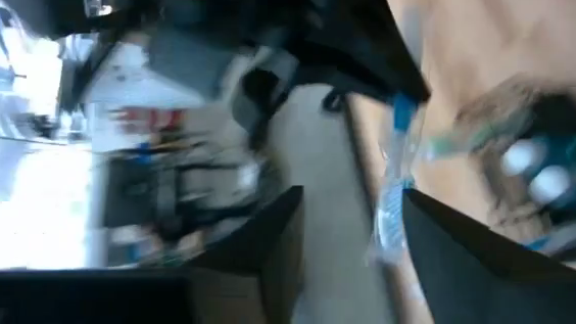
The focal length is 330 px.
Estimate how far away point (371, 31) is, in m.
0.177
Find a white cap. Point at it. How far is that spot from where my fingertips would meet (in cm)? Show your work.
Where the fingertips would meet: at (354, 200), depth ≈ 11.0 cm
White cap: at (550, 184), depth ≈ 26.1 cm
Ahead = object depth − fingertip depth = 26.1 − 11.0 = 15.1 cm
Right of the fingertips ≈ 17.1 cm
Down from the fingertips ≈ 1.4 cm
Total distance = √(ahead² + right² + down²) = √(15.1² + 17.1² + 1.4²) = 22.9 cm
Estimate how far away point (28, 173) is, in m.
3.439
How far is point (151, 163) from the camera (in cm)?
296.4
